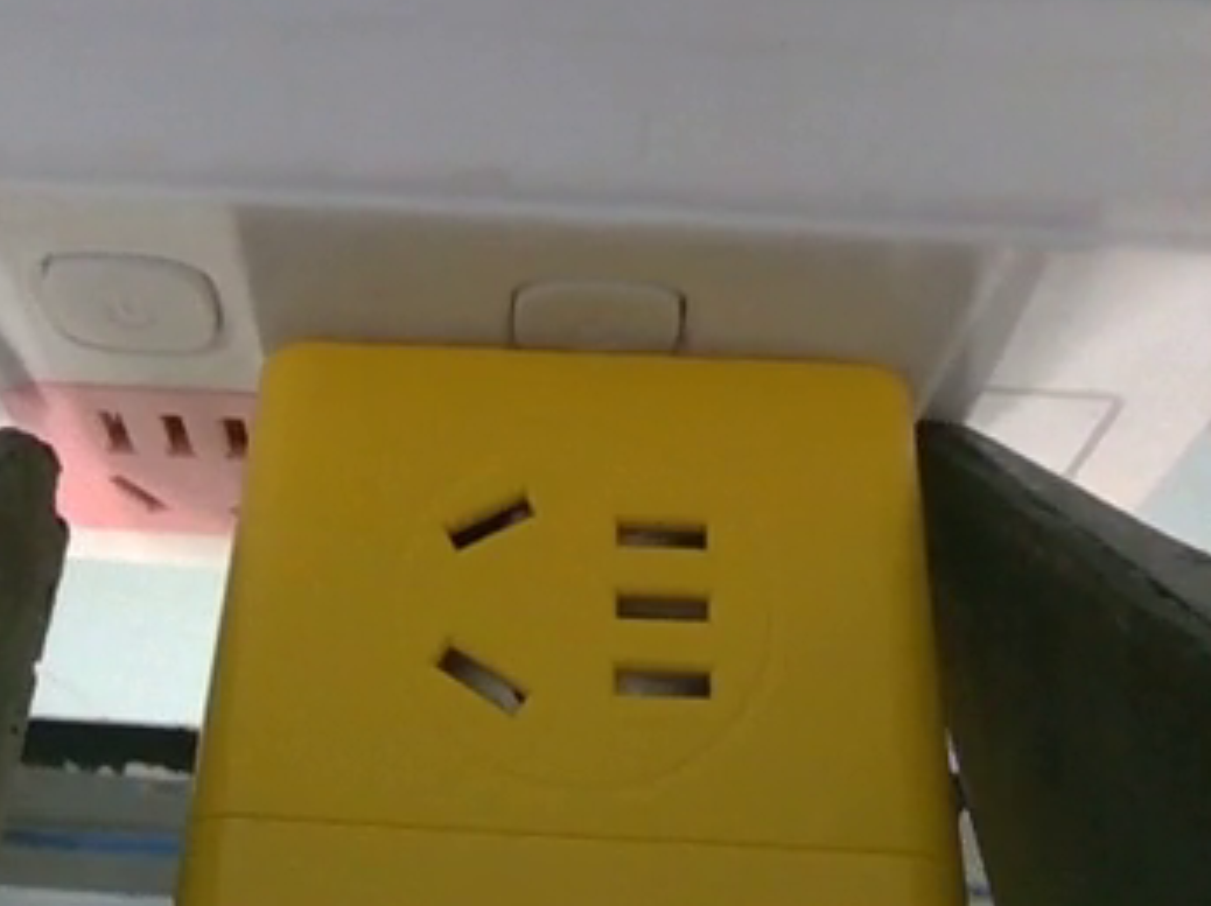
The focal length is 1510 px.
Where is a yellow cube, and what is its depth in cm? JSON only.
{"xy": [568, 841], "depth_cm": 11.1}
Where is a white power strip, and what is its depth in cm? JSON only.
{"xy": [96, 166], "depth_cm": 12.2}
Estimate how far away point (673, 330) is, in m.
0.13
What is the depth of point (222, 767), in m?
0.12
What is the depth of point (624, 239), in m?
0.12
